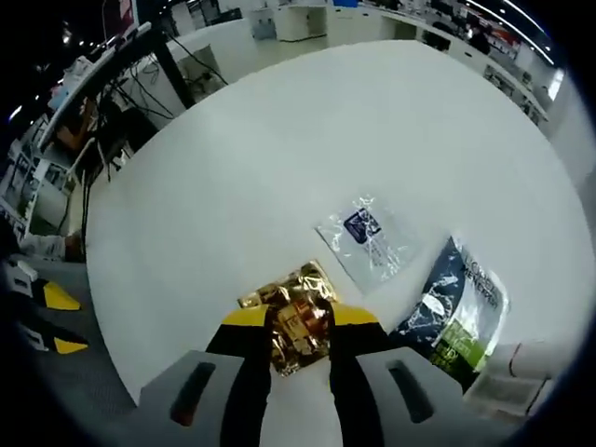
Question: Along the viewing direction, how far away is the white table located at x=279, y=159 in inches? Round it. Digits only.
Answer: 7

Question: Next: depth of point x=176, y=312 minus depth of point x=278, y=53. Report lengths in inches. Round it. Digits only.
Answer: -74

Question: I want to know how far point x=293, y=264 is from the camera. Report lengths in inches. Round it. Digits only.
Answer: 5

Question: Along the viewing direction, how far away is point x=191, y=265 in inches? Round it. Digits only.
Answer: 6

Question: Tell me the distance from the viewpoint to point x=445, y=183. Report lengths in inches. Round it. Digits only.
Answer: 6

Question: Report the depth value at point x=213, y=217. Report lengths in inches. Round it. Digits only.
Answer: 6

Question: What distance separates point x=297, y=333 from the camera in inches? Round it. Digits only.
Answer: 5

